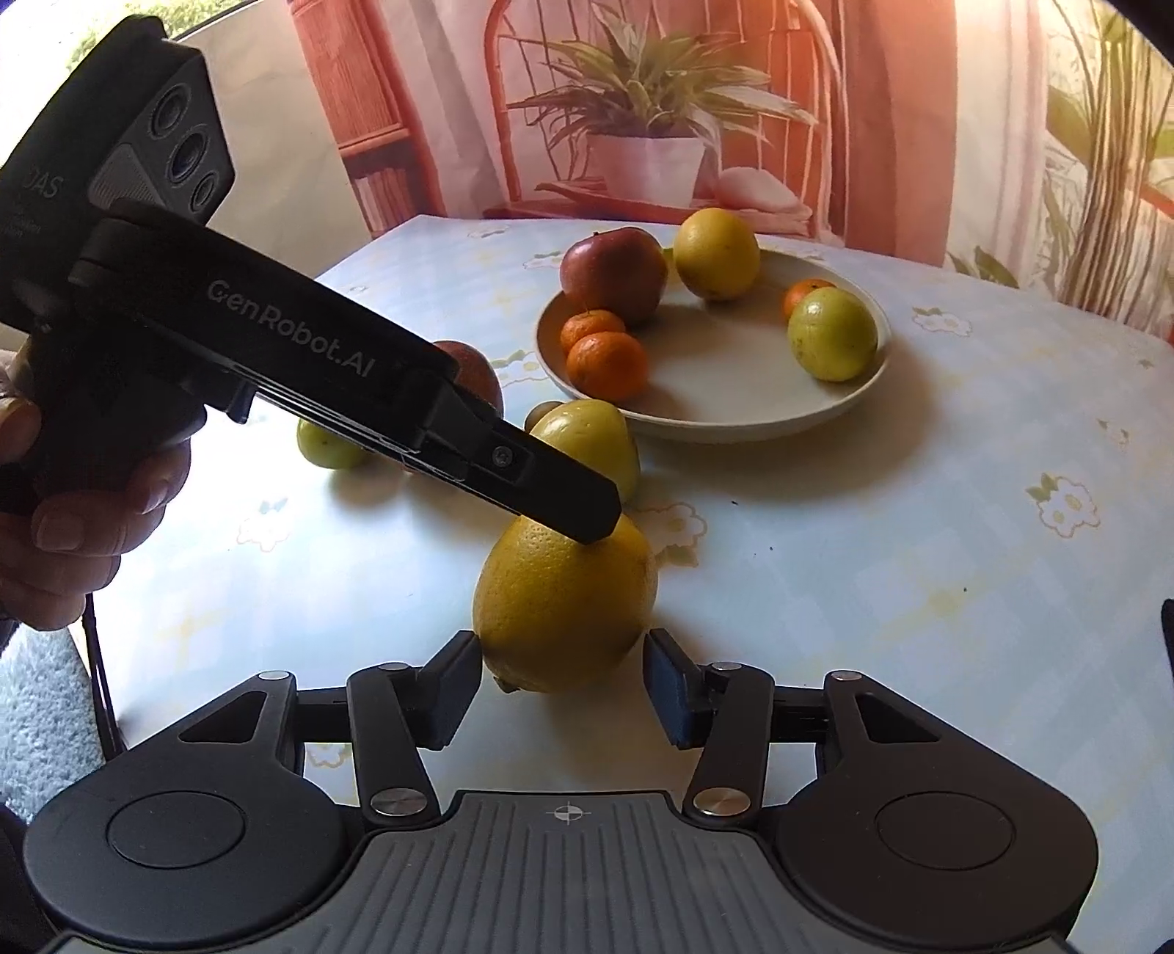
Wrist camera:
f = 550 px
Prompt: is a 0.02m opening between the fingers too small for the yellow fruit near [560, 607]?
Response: yep

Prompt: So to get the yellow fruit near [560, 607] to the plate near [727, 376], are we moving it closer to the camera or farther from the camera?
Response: farther

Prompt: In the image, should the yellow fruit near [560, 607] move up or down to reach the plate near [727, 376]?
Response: up

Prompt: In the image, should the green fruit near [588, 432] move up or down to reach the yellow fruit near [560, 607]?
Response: down

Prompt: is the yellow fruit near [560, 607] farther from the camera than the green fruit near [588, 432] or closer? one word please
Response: closer

